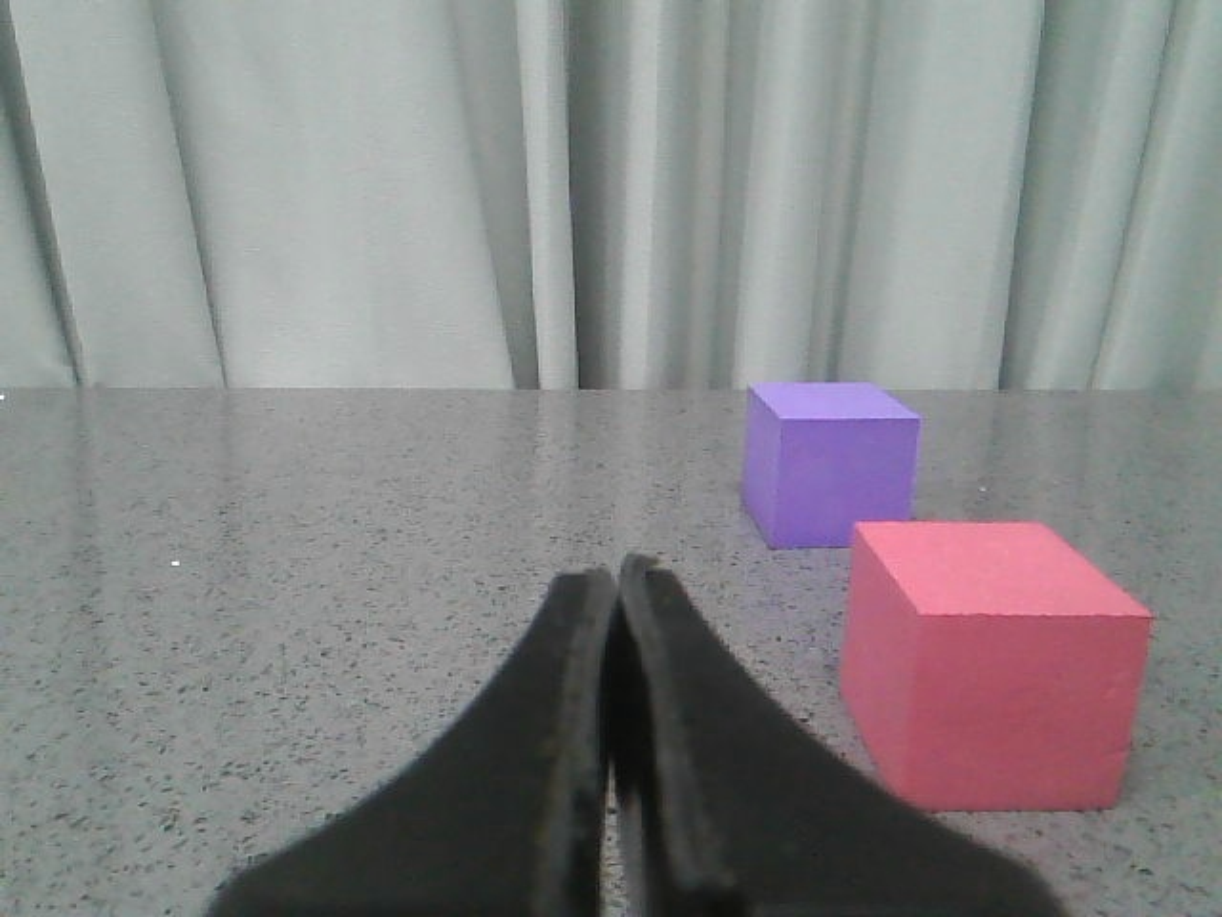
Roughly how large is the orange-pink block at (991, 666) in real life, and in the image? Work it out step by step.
Actual size ~ 8.3 cm
Endpoints: (843, 663), (1142, 670)
Size in the image = sqrt((1142 - 843)**2 + (670 - 663)**2) = 299 px
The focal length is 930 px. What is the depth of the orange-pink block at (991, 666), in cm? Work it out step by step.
Distance = focal length * actual size / size in the image = 930 * 8.3 / 299 = 25.8 cm
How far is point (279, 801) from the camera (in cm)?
25.1
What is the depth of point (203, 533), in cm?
41.5
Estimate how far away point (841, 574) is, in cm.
38.8
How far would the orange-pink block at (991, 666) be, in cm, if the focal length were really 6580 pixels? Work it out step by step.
Distance = focal length * actual size / size in the image = 6580 * 8.3 / 299 = 182.7 cm
